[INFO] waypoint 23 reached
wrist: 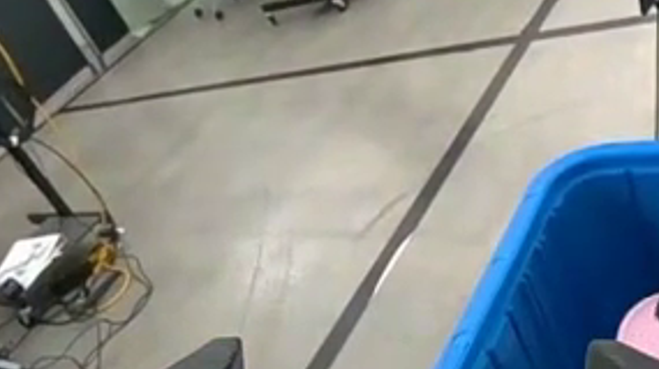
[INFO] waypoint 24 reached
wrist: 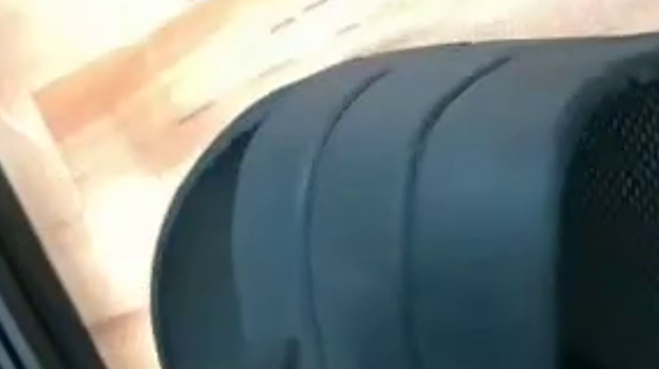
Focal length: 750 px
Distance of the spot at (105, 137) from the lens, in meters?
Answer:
0.21 m
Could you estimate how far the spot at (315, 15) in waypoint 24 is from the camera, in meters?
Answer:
0.16 m
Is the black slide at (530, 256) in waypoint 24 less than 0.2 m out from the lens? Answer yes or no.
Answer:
Yes
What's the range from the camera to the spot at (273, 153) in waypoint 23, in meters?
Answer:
3.26 m
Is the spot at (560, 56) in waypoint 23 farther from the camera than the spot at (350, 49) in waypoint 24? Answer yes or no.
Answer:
Yes
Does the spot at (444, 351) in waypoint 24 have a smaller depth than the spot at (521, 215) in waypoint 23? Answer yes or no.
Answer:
Yes
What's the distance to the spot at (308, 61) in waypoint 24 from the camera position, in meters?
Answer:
0.17 m
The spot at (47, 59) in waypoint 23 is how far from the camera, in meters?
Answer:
5.22 m
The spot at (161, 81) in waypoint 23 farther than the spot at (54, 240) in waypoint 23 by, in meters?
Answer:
1.64 m
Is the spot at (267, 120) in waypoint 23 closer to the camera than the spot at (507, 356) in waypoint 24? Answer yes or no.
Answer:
No
